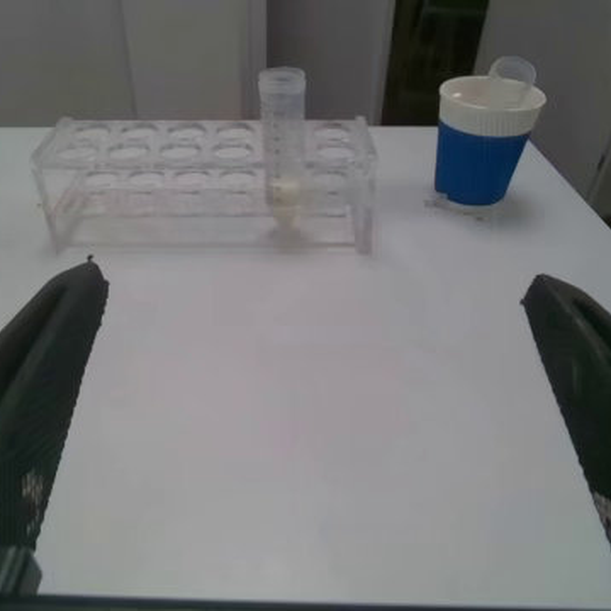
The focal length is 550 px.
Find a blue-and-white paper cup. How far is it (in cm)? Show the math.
Pixel: (486, 128)
Endpoints: (486, 205), (493, 78)
Apparent size = sqrt((493 - 486)**2 + (205 - 78)**2) = 127 px
Physical size ~ 10.0 cm
Depth = focal length * physical size / apparent size = 550 * 10.0 / 127 = 43.3 cm
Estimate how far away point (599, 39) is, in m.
1.347
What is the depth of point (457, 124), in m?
0.415
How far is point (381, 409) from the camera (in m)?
0.295
